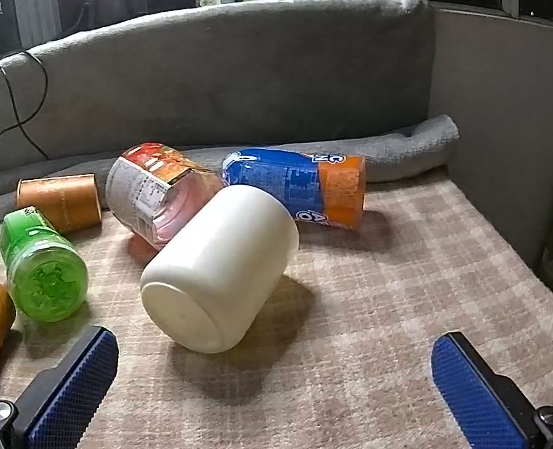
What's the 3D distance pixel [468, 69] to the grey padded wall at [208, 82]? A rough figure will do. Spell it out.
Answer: thirty-two centimetres
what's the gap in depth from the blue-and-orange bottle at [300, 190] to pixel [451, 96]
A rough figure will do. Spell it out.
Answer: eleven centimetres
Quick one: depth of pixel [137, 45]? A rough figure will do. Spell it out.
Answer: thirty-six centimetres
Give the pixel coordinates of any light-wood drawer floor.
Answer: light-wood drawer floor not visible
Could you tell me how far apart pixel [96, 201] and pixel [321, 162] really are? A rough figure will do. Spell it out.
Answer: twenty-three centimetres
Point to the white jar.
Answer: [220, 276]
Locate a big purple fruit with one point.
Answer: can't see any big purple fruit
